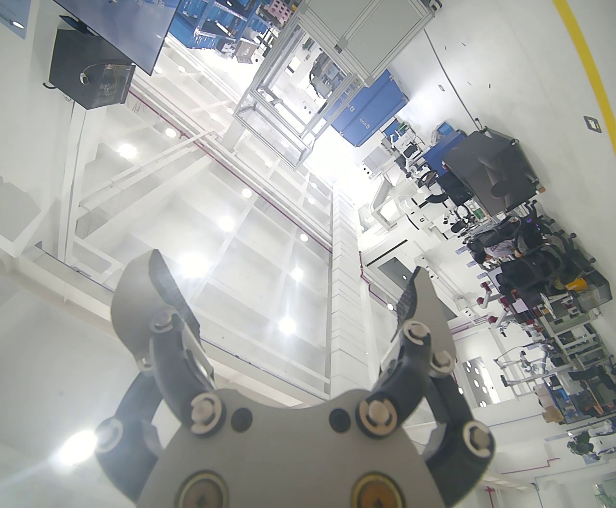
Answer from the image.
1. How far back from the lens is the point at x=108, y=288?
About 209.4 cm.
